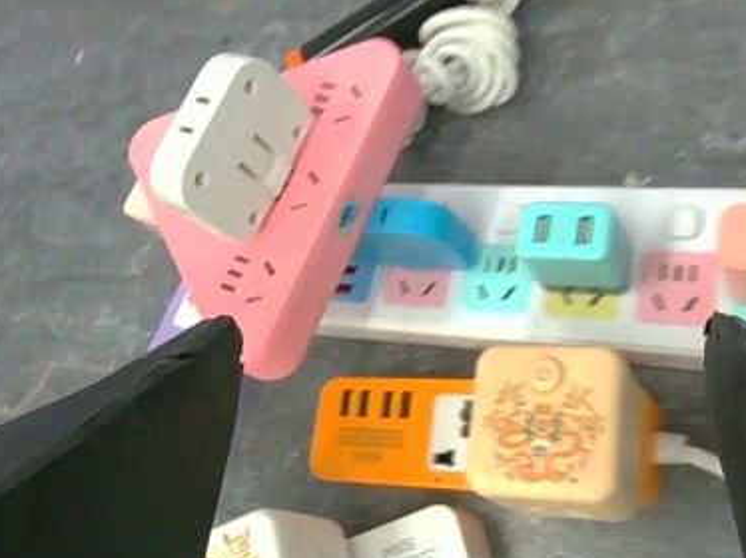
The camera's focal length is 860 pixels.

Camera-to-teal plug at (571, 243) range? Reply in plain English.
The teal plug at (571, 243) sits about 0.350 m away.
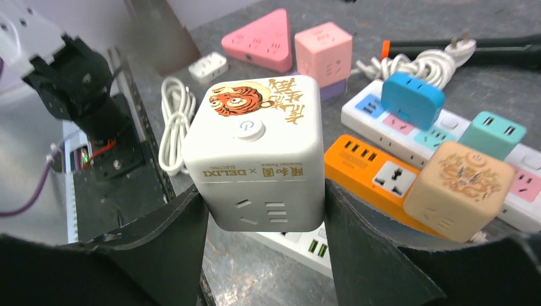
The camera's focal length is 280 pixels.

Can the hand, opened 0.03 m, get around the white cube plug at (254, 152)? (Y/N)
N
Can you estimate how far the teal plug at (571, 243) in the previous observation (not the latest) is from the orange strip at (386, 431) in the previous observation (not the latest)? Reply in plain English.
Just about 0.127 m.
